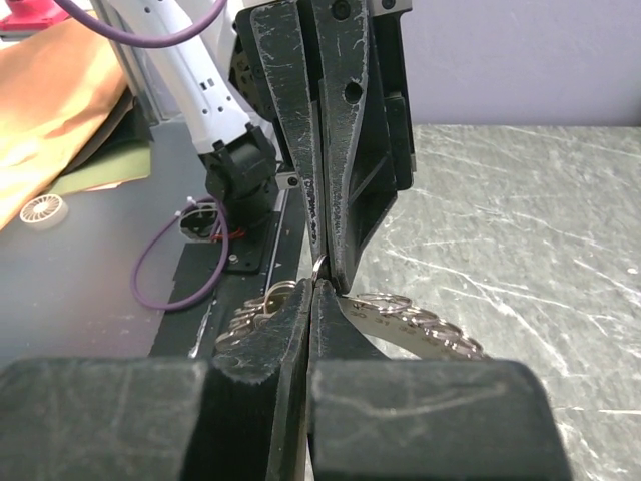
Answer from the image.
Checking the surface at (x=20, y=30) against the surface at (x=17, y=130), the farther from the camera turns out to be the surface at (x=20, y=30).
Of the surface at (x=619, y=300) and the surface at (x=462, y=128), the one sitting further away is the surface at (x=462, y=128).
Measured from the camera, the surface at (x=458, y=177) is 0.635 metres away.
